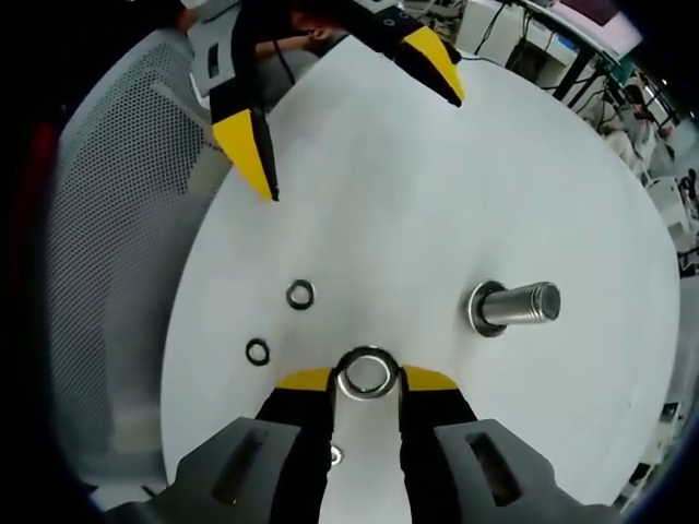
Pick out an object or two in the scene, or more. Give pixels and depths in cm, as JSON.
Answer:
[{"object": "large bolt", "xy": [513, 307], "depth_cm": 9.3}, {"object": "large washer", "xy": [368, 372], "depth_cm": 13.2}, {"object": "table", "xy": [437, 197], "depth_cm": 15.8}]

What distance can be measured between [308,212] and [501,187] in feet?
0.521

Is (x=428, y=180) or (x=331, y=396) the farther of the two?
(x=428, y=180)

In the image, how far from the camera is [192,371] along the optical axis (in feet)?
0.434

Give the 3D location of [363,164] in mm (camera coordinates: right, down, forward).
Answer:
(5, -79, 164)

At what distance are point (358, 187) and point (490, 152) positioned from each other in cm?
13.1

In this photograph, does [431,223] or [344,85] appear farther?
[344,85]

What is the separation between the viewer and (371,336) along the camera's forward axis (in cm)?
13.8

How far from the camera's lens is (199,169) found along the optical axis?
19.5 centimetres

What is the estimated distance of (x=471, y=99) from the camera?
186mm

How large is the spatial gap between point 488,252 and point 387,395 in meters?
0.120

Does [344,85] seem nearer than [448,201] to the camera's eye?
No

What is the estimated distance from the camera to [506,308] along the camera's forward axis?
0.100m

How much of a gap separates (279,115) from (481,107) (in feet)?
0.704

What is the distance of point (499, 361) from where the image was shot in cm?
13.1

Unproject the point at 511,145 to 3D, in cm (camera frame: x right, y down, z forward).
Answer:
(15.6, -12.3, 17.1)

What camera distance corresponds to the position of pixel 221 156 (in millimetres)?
214

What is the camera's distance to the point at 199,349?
136mm
